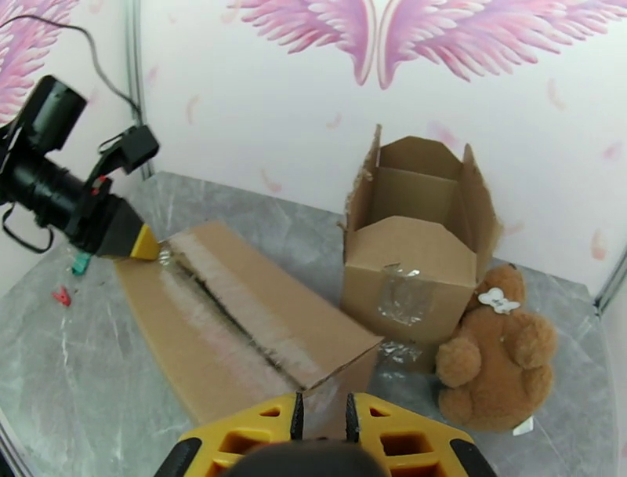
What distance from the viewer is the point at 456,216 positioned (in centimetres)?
43.3

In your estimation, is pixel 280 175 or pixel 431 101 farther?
pixel 280 175

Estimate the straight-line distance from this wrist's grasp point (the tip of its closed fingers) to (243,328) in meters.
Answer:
0.157

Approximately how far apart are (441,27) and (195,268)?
493mm

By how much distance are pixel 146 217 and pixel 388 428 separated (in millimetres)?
690

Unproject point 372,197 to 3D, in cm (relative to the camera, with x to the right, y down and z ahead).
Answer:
(7.4, -6.4, 49.3)

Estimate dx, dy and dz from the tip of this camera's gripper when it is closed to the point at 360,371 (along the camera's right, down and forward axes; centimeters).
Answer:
(2.5, 4.8, 14.0)

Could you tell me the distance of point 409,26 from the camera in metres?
0.435

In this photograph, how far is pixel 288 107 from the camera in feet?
1.948

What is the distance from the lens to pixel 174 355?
20.9cm

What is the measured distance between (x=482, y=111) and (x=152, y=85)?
741mm

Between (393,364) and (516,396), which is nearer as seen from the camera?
(516,396)

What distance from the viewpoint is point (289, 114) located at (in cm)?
60.2

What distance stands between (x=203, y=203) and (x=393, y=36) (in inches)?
19.84

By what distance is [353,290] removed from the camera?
32.0 centimetres

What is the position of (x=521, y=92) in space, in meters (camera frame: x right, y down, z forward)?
(0.322, -0.238, 0.419)

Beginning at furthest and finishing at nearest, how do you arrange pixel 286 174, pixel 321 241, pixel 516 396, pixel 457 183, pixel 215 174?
pixel 215 174
pixel 286 174
pixel 321 241
pixel 457 183
pixel 516 396

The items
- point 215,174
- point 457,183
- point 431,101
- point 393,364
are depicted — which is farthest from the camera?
point 215,174

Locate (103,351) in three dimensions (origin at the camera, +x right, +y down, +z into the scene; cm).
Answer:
(-31.0, 15.8, 36.3)

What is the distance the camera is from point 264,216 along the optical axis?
0.652 metres

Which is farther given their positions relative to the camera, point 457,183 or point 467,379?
point 457,183

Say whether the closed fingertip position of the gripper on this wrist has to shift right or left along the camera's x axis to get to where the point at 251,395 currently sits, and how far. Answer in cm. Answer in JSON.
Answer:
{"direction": "left", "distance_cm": 4.8}

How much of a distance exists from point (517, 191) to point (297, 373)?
505 mm

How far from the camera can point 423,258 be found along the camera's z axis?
0.304 meters

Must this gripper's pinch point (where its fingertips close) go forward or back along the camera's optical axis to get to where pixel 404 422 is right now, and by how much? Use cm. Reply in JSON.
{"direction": "back", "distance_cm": 2.0}

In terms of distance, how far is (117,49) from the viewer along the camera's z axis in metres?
0.577

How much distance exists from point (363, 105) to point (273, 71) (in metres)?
0.186
